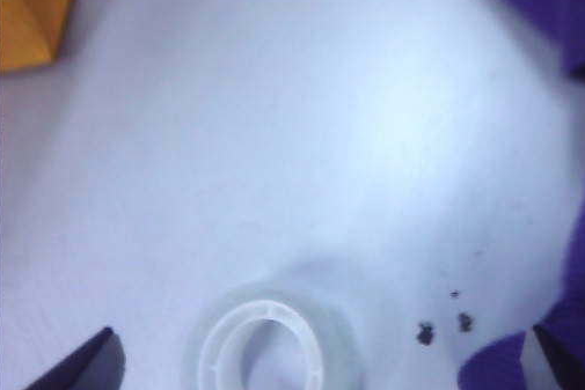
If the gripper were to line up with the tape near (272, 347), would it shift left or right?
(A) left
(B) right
A
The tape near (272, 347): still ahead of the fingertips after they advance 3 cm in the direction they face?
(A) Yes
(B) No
A
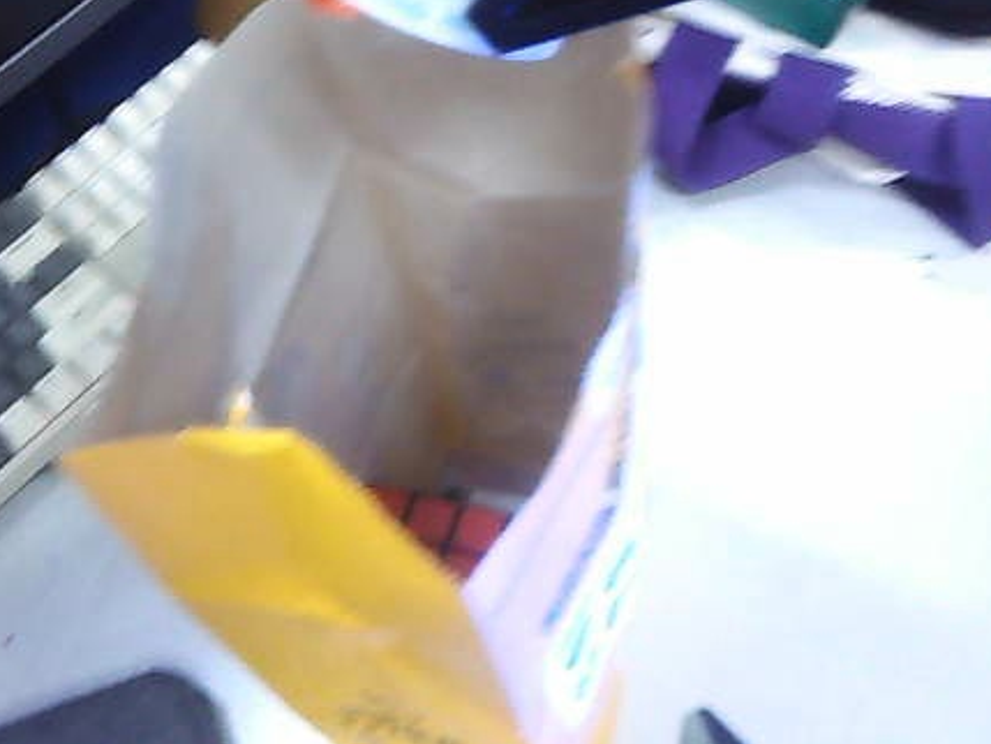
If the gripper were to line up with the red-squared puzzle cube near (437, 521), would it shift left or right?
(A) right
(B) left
A
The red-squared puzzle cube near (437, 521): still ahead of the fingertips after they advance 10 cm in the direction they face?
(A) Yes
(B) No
A
